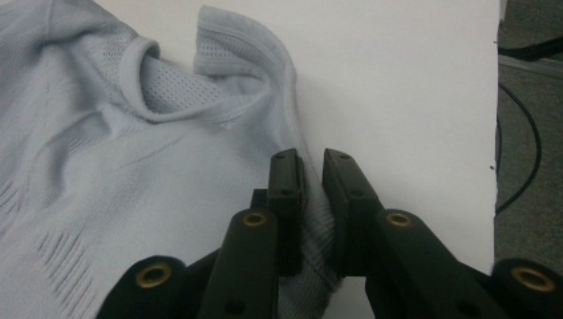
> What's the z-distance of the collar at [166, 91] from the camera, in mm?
I'd say 183 millimeters.
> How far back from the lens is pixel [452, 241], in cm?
16.1 centimeters from the camera.
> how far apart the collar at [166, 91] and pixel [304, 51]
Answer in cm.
approx 12.0 centimeters
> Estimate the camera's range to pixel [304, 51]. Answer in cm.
Roughly 24.2 centimeters.
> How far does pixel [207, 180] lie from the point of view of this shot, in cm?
Approximately 13.2 centimeters.
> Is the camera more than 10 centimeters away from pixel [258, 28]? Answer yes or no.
Yes
